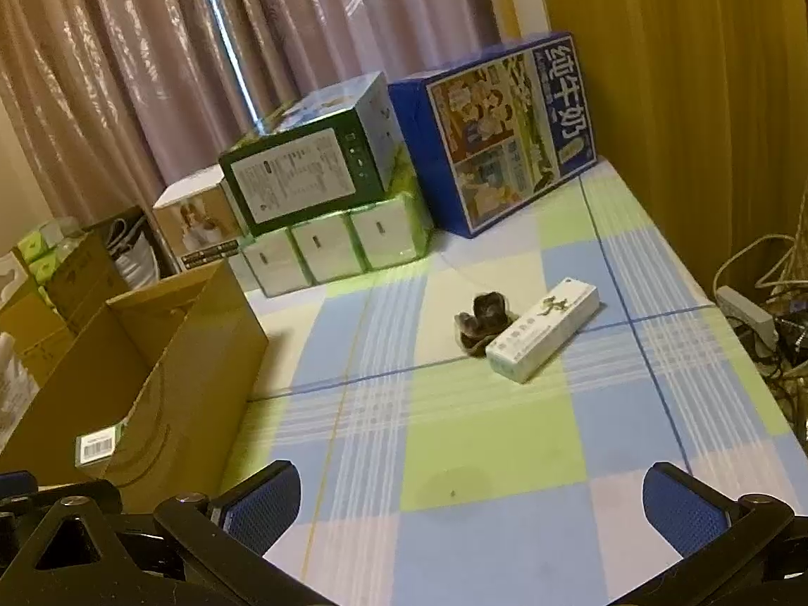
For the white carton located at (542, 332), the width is 2 in.
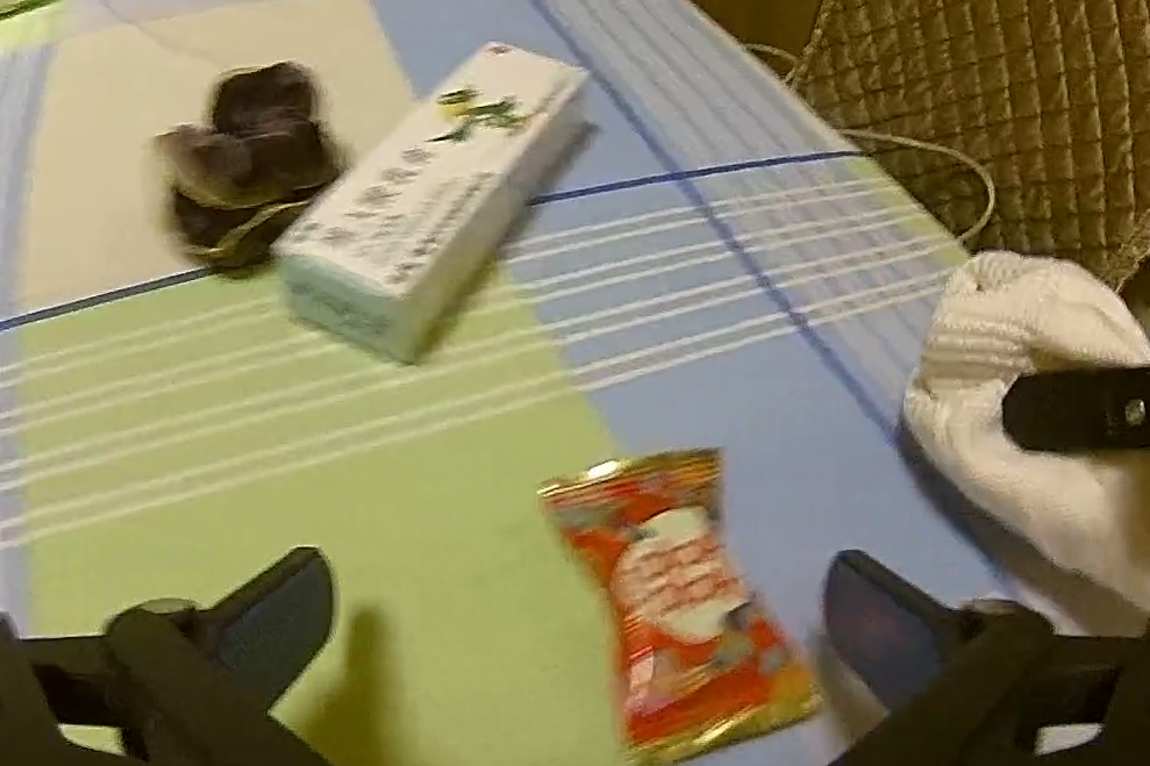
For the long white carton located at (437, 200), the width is 2 in.
